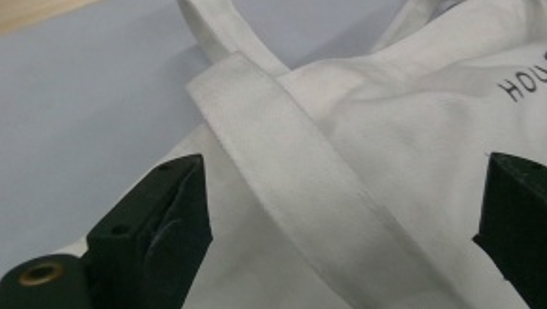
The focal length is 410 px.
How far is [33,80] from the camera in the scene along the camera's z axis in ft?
0.84

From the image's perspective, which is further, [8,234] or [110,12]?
[110,12]

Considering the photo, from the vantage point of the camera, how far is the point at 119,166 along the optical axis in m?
0.24

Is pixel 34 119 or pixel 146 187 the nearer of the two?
pixel 146 187

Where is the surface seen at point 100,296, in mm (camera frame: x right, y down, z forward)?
(-28, 24, 70)

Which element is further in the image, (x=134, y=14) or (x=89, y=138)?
(x=134, y=14)

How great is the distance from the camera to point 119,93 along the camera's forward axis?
262mm

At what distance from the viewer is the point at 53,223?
22.0cm

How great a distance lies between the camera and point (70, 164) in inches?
9.27

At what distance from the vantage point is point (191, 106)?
0.866 ft

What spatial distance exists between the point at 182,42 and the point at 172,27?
0.049 ft

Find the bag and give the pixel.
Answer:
(472,117)

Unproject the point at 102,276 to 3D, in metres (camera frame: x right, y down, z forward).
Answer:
(-0.028, 0.020, 0.069)

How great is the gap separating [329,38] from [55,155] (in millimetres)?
199

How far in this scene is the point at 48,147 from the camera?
23.8cm

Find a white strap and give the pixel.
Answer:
(302, 162)

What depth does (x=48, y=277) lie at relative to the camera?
65mm

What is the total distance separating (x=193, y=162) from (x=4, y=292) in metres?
0.04

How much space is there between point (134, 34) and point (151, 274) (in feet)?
0.81
